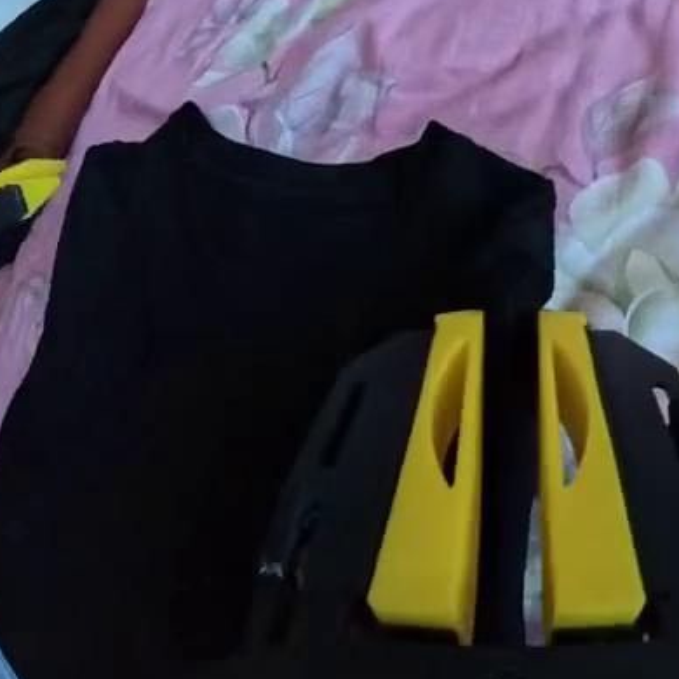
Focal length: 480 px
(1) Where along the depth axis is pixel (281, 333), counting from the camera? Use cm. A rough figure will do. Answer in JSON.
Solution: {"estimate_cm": 31}
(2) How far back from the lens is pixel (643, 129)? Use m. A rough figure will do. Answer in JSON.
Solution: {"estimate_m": 0.20}
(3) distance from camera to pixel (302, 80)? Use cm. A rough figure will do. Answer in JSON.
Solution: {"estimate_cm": 36}
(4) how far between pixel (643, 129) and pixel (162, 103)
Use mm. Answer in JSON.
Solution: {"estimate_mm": 467}
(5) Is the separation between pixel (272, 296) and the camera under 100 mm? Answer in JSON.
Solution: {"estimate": false}
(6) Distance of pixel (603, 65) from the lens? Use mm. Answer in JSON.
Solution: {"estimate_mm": 224}
